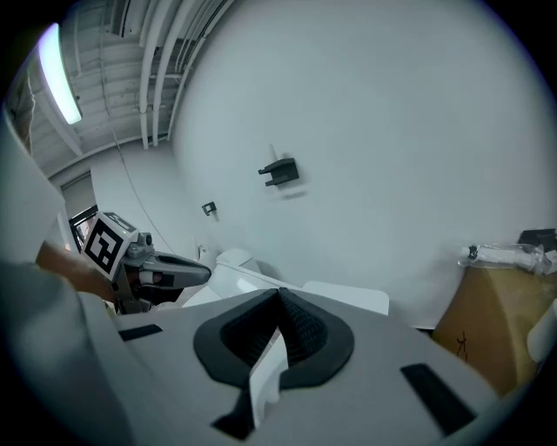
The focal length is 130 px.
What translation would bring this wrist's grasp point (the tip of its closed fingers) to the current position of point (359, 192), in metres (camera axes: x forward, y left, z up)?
(0.346, -0.318, 0.176)

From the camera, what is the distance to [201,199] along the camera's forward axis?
161.5 cm

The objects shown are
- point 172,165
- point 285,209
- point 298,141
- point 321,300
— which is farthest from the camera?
point 172,165

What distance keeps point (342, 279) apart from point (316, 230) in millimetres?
322

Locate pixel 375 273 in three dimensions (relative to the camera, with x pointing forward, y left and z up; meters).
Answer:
(0.524, -0.460, -0.233)

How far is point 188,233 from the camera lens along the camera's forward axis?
2.080 m

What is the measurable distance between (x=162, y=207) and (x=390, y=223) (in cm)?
276.3

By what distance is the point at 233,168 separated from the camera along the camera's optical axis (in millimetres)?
890

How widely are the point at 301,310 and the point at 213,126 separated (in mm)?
1258

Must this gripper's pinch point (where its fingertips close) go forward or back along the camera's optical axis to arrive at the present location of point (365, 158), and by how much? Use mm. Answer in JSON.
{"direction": "forward", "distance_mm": 283}

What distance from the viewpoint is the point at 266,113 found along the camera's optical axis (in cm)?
54.2

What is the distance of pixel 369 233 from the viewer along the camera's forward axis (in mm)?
485

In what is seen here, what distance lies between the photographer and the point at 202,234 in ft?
7.328

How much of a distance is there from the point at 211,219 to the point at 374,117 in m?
1.856

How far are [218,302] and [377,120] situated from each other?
58.4 centimetres

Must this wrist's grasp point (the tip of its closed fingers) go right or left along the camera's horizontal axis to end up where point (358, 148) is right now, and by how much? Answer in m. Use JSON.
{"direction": "right", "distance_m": 0.289}

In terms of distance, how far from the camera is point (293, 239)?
0.793 meters

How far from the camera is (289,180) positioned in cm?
63.8

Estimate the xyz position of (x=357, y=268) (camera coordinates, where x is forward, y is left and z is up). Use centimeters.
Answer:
(58.2, -39.0, -21.7)

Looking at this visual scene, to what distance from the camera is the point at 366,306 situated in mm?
402

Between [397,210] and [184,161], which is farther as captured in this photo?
[184,161]

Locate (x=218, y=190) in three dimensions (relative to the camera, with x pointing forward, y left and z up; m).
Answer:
(1.184, 0.586, 0.335)

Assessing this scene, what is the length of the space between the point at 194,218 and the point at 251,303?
2576mm

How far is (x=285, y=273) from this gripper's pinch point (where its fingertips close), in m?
0.962

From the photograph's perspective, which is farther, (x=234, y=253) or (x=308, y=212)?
(x=234, y=253)

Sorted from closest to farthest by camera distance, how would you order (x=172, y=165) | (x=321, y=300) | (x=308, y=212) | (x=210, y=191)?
(x=321, y=300), (x=308, y=212), (x=210, y=191), (x=172, y=165)

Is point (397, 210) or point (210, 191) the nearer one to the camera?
point (397, 210)
